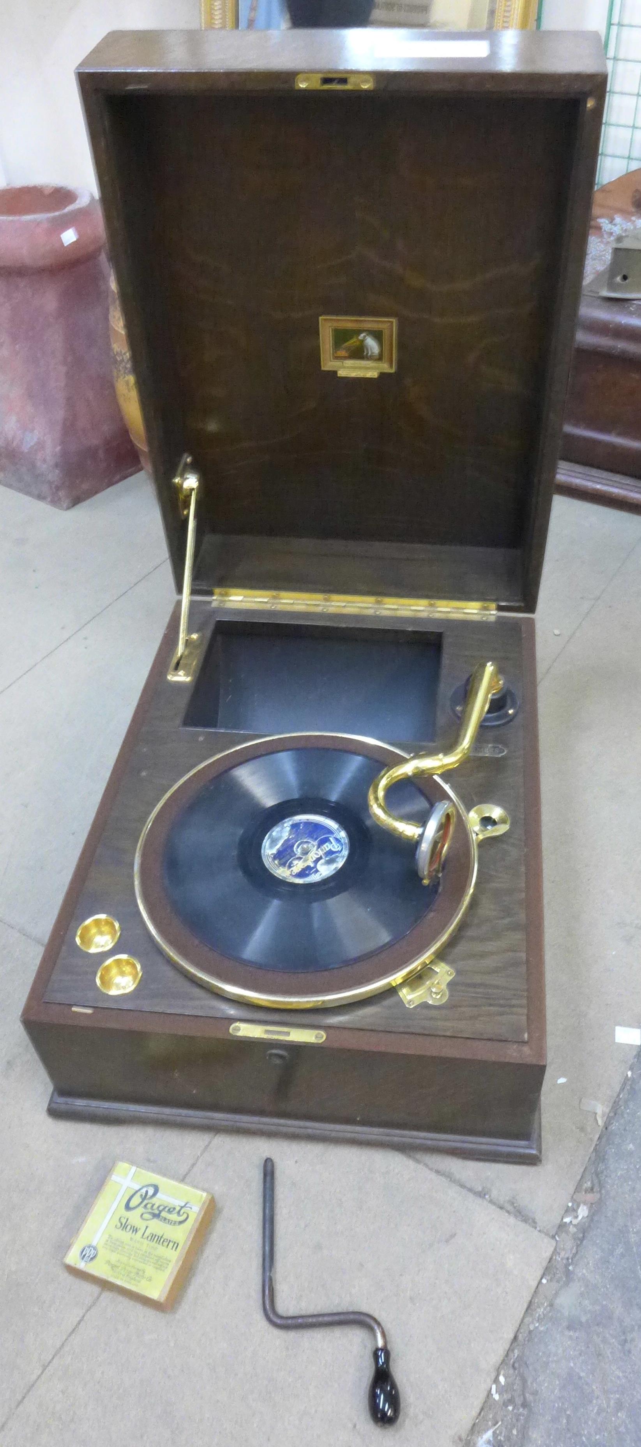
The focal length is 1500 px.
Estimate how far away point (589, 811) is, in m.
1.55
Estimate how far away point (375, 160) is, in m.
1.24
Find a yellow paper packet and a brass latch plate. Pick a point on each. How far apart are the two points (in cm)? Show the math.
Yellow paper packet: pixel (141, 1235), depth ≈ 117.9 cm
Brass latch plate: pixel (277, 1033), depth ≈ 112.7 cm
Gap in the image plane ≈ 20.0 cm
Depth gap = 117.9 - 112.7 = 5.2 cm
Distance = sqrt(gap in the image plane^2 + depth gap^2) = sqrt(20.0^2 + 5.2^2) = 20.7 cm
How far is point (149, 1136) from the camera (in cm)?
125.8
